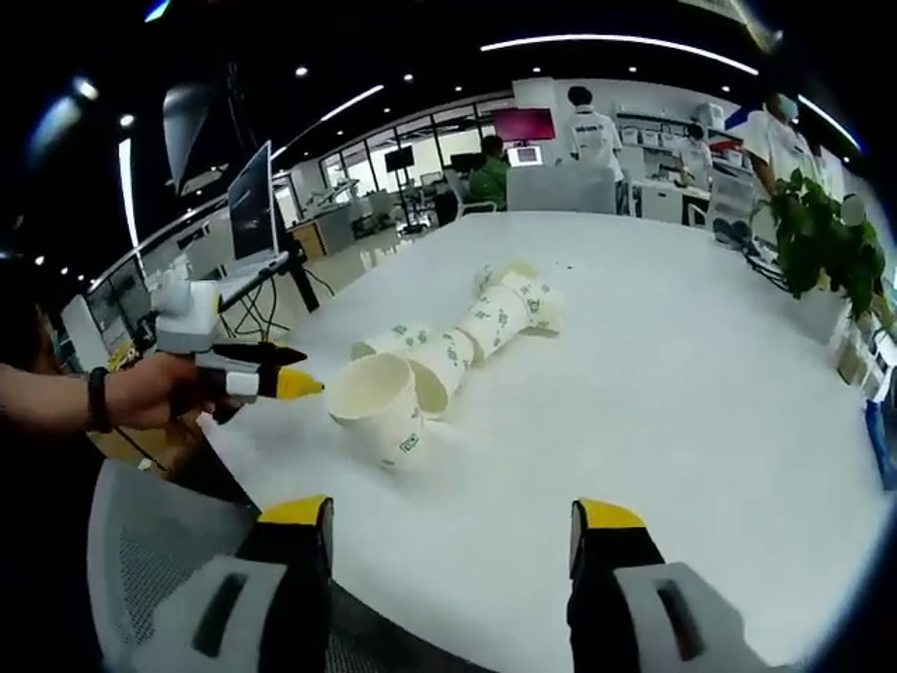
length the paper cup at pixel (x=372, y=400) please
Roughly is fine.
102 millimetres
